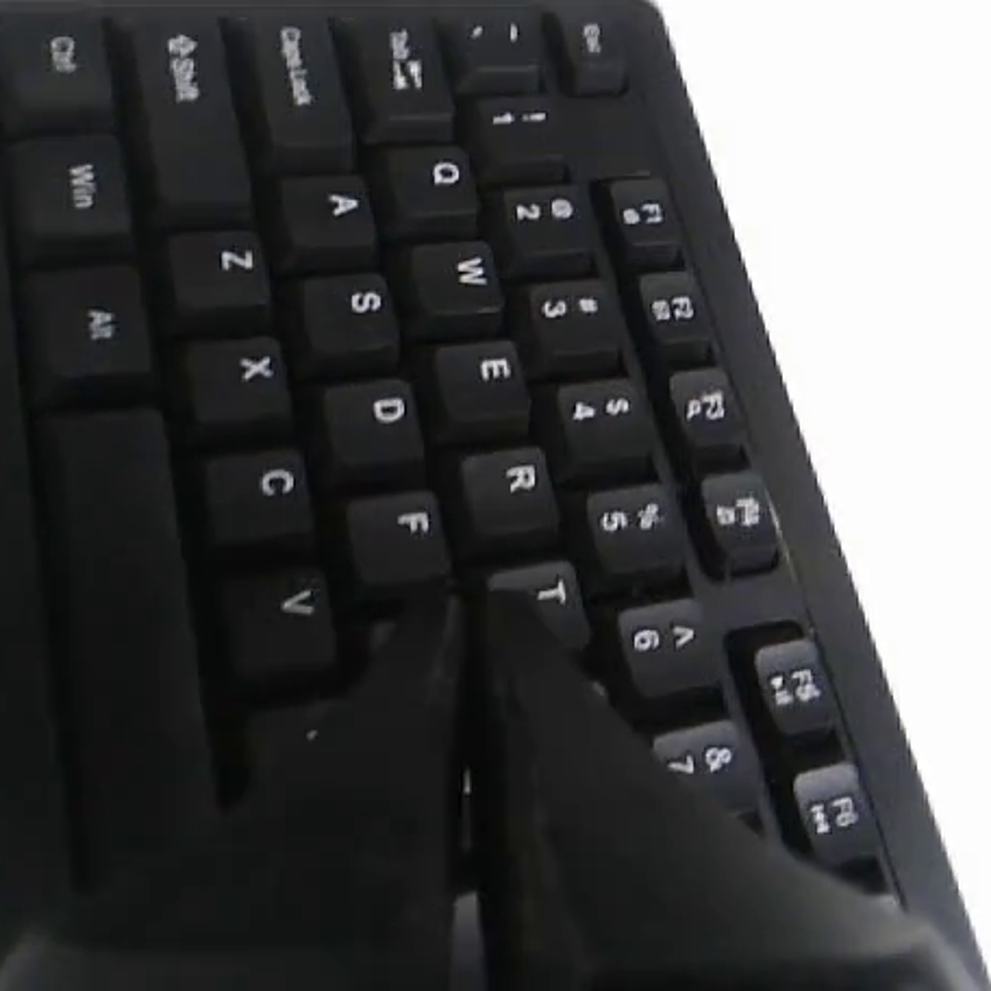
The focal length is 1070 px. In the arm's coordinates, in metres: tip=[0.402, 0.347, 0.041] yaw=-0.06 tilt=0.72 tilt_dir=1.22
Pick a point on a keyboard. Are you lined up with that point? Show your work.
Keyboard: at (307, 311)
Where the gripper would land, going straight down: (401, 737)
Gap right in the image ≈ -0.017 m
Gap up in the image ≈ 0.065 m
Image right, in the arm's axes = (cos(yaw), sin(yaw)) = (cos(-0.06), sin(-0.06)) = (0.998, -0.060)
Image up, in the arm's axes = (-sin(yaw), cos(yaw)) = (0.060, 0.998)
Move = gap right × image right + gap up × image up = -0.017 × (0.998, -0.060) + 0.065 × (0.060, 0.998) = (-0.013, 0.066) m
Goal = tip + move = (0.402, 0.347) + (-0.013, 0.066) = (0.389, 0.413) m
Distance to move = √((-0.013)² + 0.066²) = 0.067 m
Lined up (within 0.02 m)? 0.067 ≥ 0.02, so no
